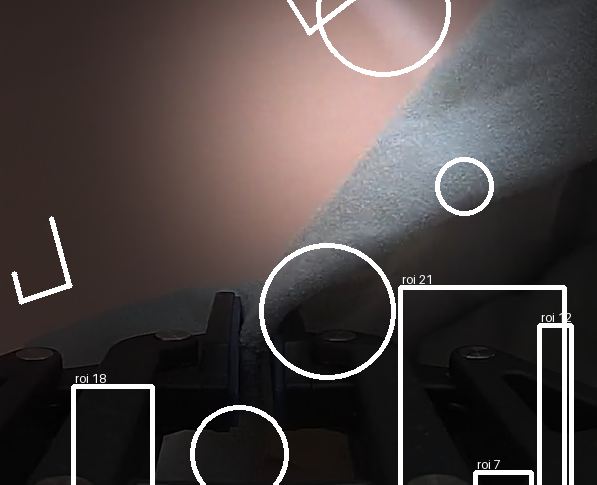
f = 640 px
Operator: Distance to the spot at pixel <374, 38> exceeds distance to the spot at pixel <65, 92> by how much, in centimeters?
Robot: 8.2
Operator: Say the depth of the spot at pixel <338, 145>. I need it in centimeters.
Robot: 34.2
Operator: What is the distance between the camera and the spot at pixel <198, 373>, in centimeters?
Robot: 10.4
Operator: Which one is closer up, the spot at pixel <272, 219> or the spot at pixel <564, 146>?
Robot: spot at pixel <564, 146>
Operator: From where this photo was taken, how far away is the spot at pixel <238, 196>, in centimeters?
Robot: 30.9
